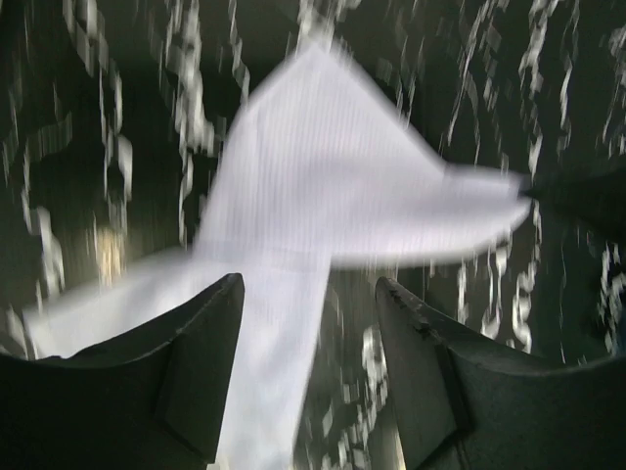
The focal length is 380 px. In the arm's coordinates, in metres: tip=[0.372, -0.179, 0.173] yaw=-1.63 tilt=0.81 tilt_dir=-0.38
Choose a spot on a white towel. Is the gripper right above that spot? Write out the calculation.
White towel: at (327, 181)
Spot straight below the gripper: (247, 242)
Error right in the picture ≈ 0.061 m
Error up in the picture ≈ 0.049 m
Picture right, in the arm's axes = (cos(yaw), sin(yaw)) = (cos(-1.63), sin(-1.63)) = (-0.059, -0.998)
Picture up, in the arm's axes = (-sin(yaw), cos(yaw)) = (0.998, -0.059)
Move = error right * picture right + error up * picture up = 0.061 * (-0.059, -0.998) + 0.049 * (0.998, -0.059) = (0.045, -0.064) m
New position = tip + move = (0.372, -0.179) + (0.045, -0.064) = (0.417, -0.243) m
Distance to move = sqrt(0.045^2 + (-0.064)^2) = 0.078 m
Lined up (within 0.02 m)? 0.078 >= 0.02, so no
